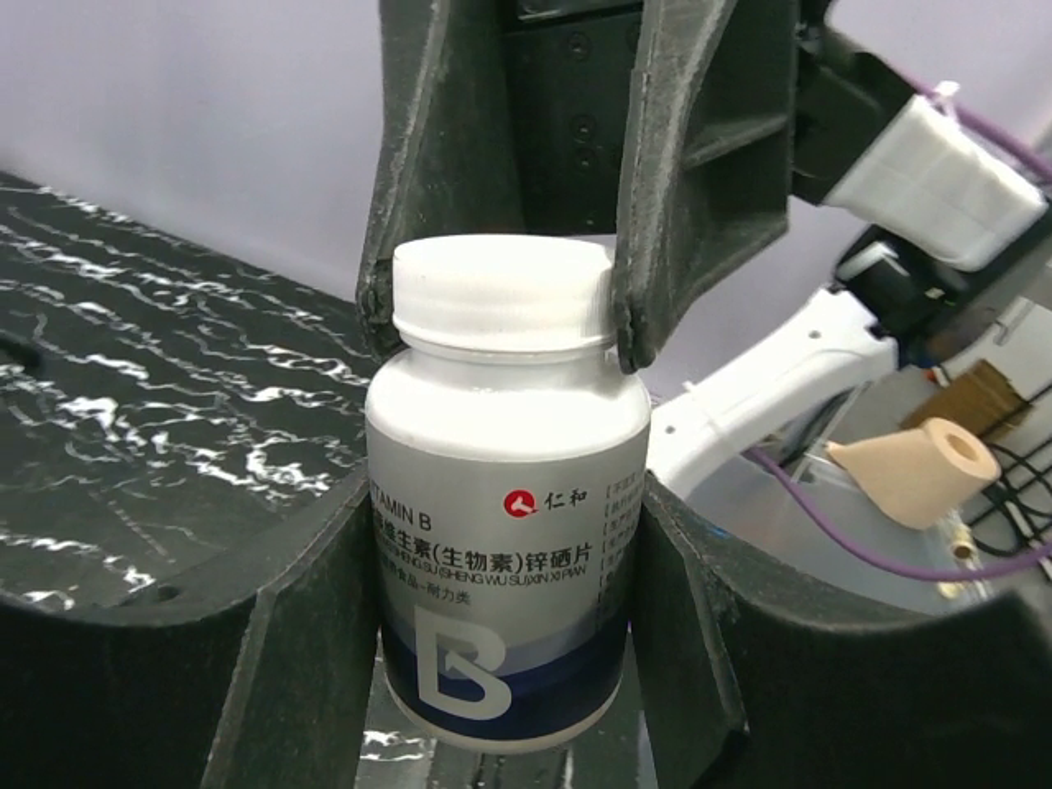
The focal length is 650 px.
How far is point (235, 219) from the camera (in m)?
0.729
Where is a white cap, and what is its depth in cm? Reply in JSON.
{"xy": [498, 295], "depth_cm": 9.1}
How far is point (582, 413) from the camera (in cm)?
10.0
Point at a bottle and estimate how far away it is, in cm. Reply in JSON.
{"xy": [510, 426], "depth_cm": 9.6}
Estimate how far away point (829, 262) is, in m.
0.666
